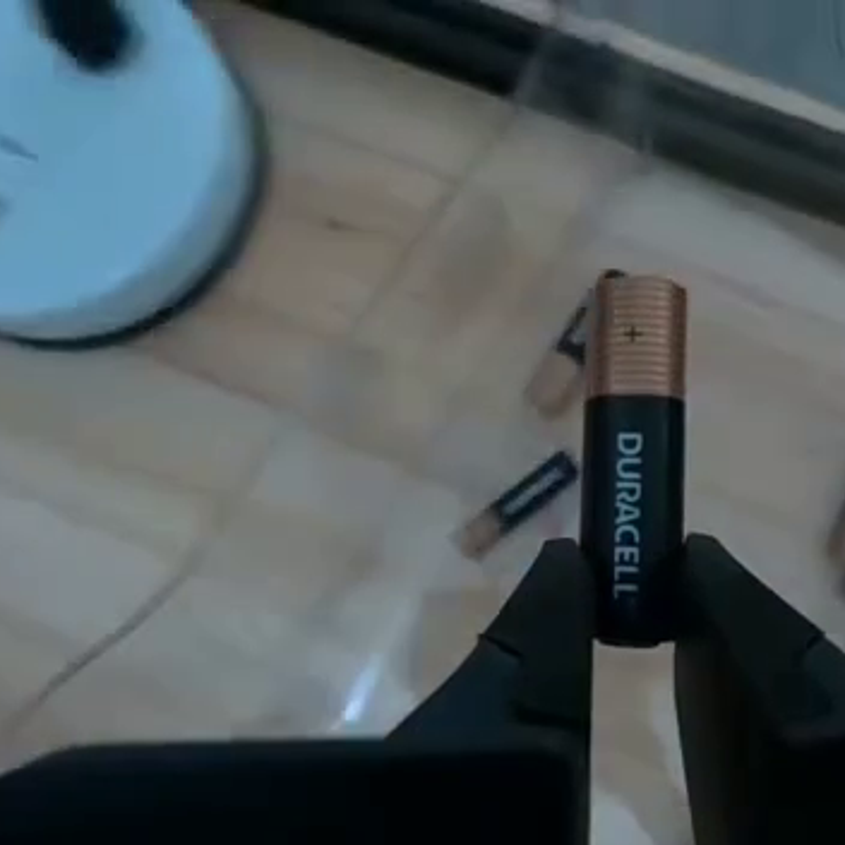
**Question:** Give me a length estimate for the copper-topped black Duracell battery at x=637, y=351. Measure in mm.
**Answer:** I make the copper-topped black Duracell battery at x=637, y=351 about 47 mm.

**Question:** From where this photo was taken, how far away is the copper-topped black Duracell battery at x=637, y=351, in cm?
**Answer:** About 10.2 cm from the camera.

